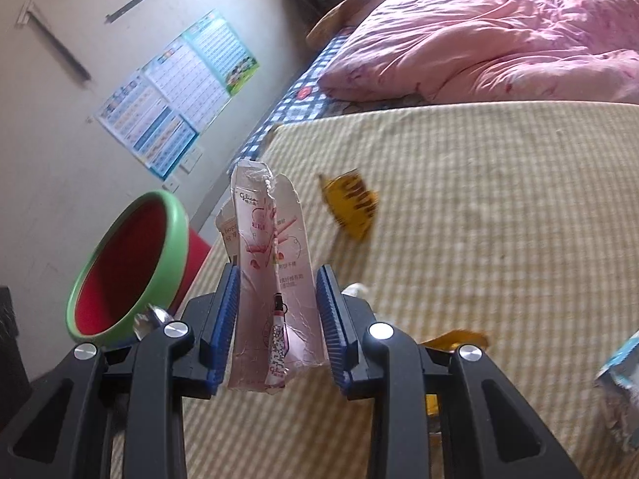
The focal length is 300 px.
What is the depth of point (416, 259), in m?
0.21
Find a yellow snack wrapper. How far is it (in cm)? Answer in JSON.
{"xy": [354, 203], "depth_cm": 24.7}
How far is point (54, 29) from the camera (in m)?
1.11
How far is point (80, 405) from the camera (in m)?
0.05
